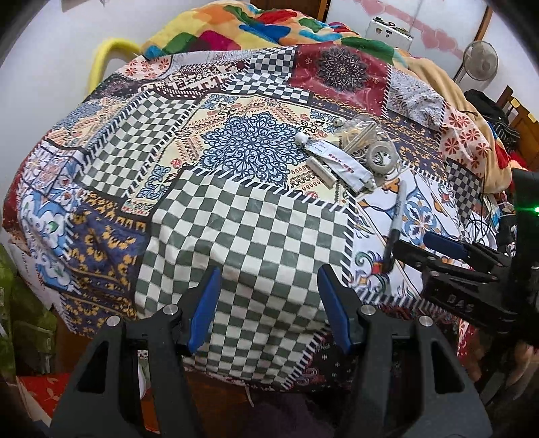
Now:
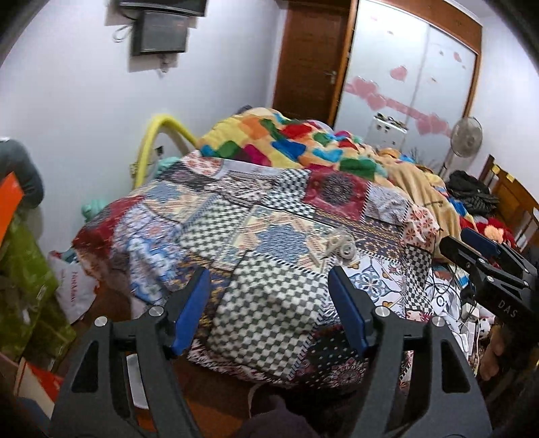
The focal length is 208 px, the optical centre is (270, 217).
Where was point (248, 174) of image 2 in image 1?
[206, 64]
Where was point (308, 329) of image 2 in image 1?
[316, 327]
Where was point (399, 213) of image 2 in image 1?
[433, 113]
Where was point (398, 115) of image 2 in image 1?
[400, 23]
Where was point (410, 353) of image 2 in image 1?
[462, 338]
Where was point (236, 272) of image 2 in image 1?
[156, 218]
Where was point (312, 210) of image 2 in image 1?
[305, 92]
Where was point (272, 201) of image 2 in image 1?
[237, 85]
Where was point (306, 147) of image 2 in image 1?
[290, 29]
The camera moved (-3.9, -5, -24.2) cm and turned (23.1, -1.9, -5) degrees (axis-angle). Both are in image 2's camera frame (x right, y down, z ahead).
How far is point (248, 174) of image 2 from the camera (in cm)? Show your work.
Match in image 1: (206, 64)
Lens distortion: too large to triangulate
Depth ≈ 77.6 cm
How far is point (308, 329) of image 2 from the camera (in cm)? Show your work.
Match in image 1: (316, 327)
Lens distortion: too large to triangulate
Depth ≈ 36.1 cm
